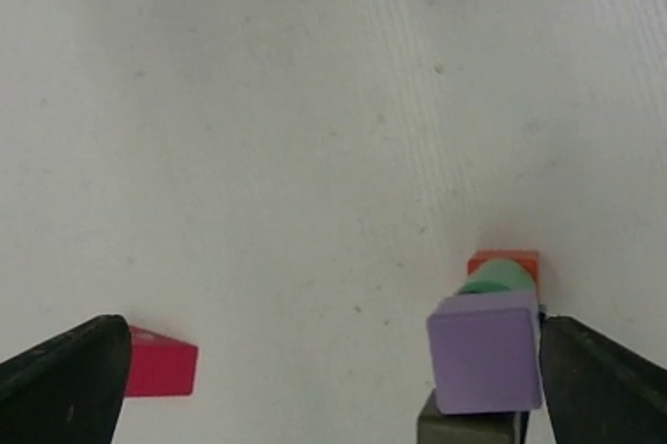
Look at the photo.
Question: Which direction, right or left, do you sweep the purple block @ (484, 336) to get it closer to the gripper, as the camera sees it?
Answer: left

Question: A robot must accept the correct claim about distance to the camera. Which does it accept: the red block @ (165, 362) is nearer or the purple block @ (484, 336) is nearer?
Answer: the purple block is nearer

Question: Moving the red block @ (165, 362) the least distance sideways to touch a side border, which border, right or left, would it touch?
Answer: left

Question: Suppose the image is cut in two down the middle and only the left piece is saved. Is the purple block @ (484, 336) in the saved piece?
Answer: no

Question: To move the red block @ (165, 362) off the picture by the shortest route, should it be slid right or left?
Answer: left

